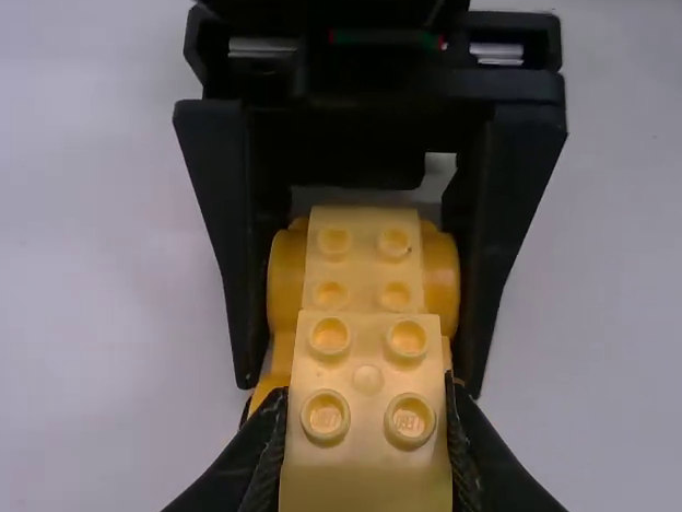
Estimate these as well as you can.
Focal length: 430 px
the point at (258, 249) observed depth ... 11.9 centimeters
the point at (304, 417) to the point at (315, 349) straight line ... 1.4 centimeters
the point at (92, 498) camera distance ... 12.0 centimeters
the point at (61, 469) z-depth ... 12.3 centimeters
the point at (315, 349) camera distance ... 9.2 centimeters
